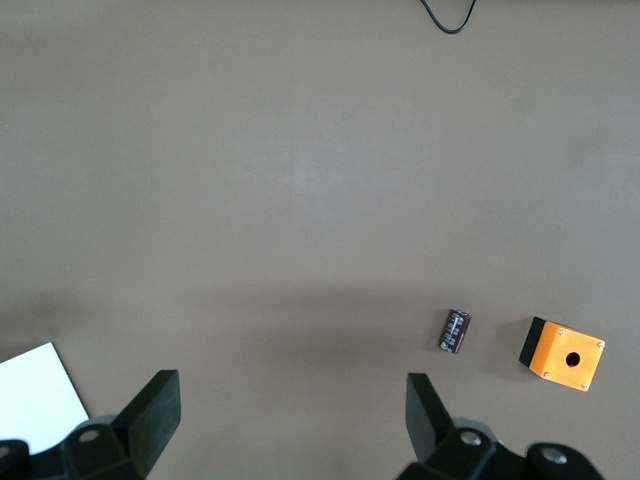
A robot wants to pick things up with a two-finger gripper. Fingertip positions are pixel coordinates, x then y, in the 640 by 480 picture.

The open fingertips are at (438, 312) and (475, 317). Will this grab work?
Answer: Yes

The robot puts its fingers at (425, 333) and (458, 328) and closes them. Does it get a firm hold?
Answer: No

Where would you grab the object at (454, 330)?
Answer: [[444, 351], [460, 305]]

